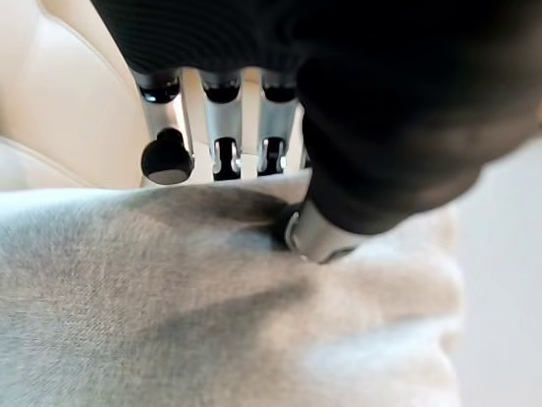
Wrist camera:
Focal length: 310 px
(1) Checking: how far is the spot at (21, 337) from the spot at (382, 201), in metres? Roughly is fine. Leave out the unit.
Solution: 0.11
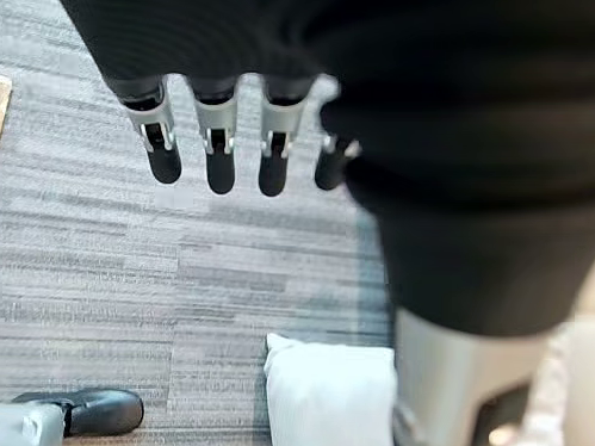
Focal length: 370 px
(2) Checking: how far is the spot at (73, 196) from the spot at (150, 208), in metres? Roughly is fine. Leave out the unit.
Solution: 0.11
